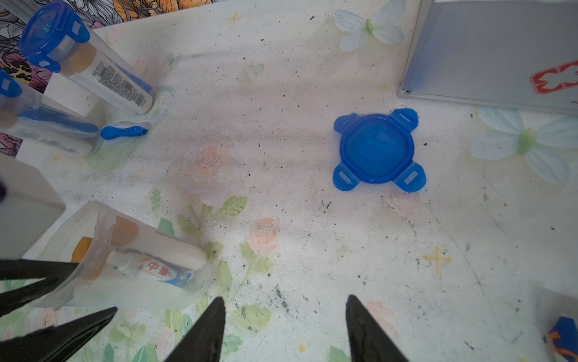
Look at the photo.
How far is it from the fingertips to the loose blue four-tabbed lid @ [378, 150]?
A. 1012 millimetres
B. 101 millimetres
C. 470 millimetres
D. 218 millimetres
Answer: D. 218 millimetres
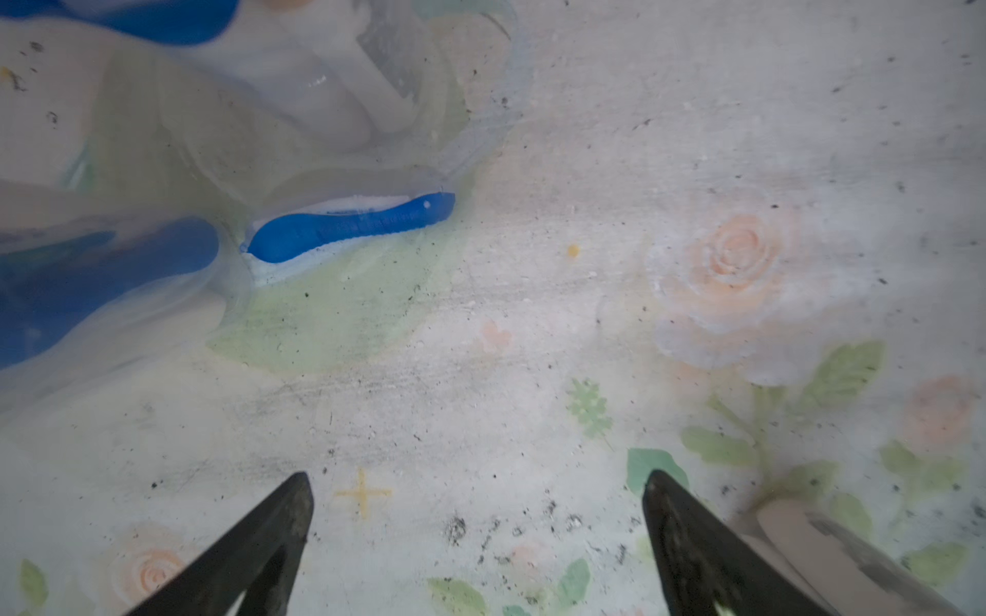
How far is it from the fingertips to the blue toothbrush @ [347, 227]?
A. 130 millimetres
B. 37 millimetres
C. 244 millimetres
D. 69 millimetres
Answer: A. 130 millimetres
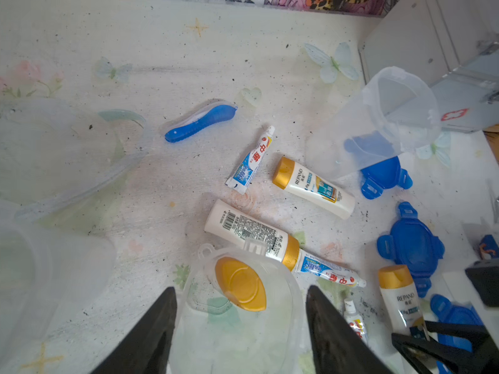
How far is it from the fingertips to the blue lid @ [385, 178]?
A. 338 millimetres
B. 541 millimetres
Answer: A. 338 millimetres
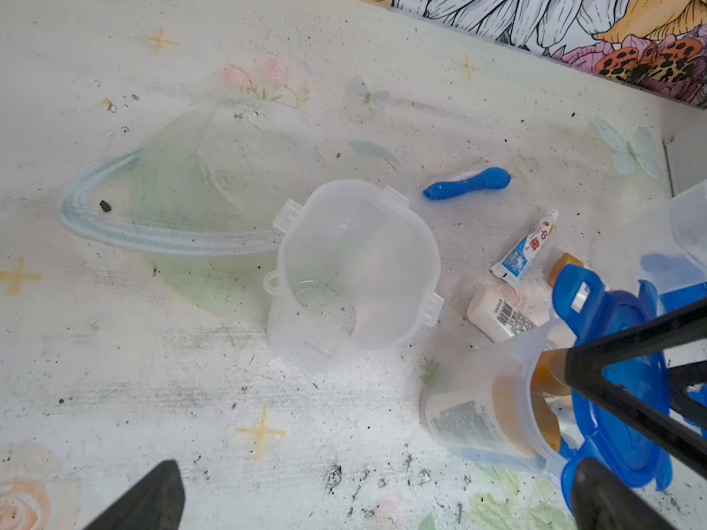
How far is it from the fingertips to the packed cup @ [478, 413]?
A. 517 millimetres
B. 82 millimetres
C. 151 millimetres
D. 280 millimetres
Answer: C. 151 millimetres
